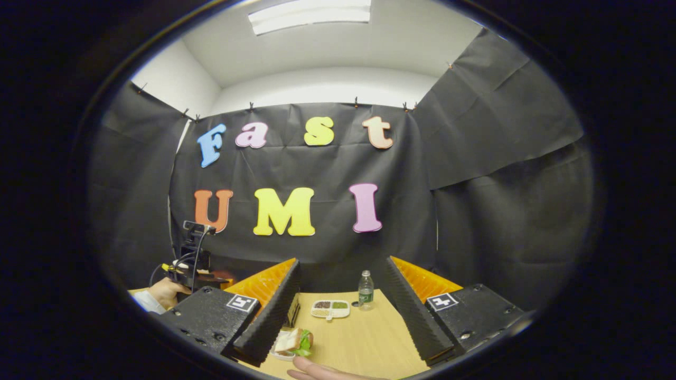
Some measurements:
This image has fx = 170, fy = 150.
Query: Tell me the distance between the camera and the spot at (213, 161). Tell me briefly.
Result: Approximately 88.0 centimetres.
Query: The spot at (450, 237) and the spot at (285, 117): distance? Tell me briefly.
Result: Just about 139.3 centimetres.
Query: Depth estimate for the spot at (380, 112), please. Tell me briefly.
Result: It's roughly 112.1 centimetres from the lens.
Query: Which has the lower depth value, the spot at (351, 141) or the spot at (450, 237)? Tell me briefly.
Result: the spot at (450, 237)
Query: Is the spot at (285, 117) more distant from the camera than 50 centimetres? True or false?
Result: true
